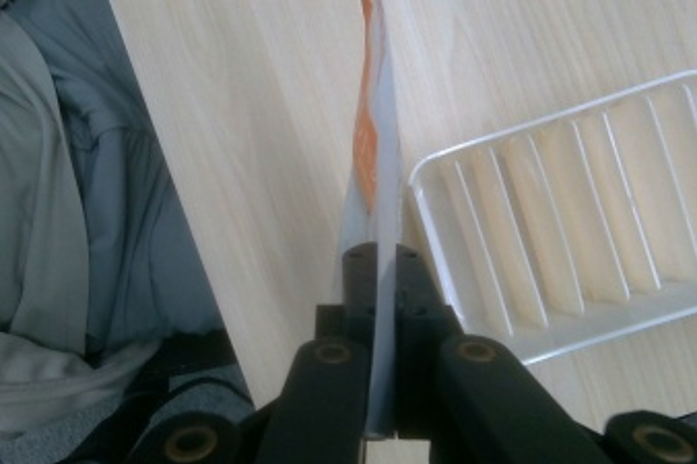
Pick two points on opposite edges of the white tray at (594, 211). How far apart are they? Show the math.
Real size ≈ 14.5 cm
Opposite edges: (583, 105), (651, 324)
Size in pixels = √((651 − 583)² + (324 − 105)²) = 229 px
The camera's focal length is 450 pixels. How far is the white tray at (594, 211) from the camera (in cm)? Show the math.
Distance = focal length × real size ÷ size in pixels = 450 × 14.5 ÷ 229 = 28.5 cm
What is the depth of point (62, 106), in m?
0.412
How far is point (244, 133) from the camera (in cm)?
36.4
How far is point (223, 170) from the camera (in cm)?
36.6
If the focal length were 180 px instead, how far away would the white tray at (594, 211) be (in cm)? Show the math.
Distance = focal length × real size ÷ size in pixels = 180 × 14.5 ÷ 229 = 11.4 cm
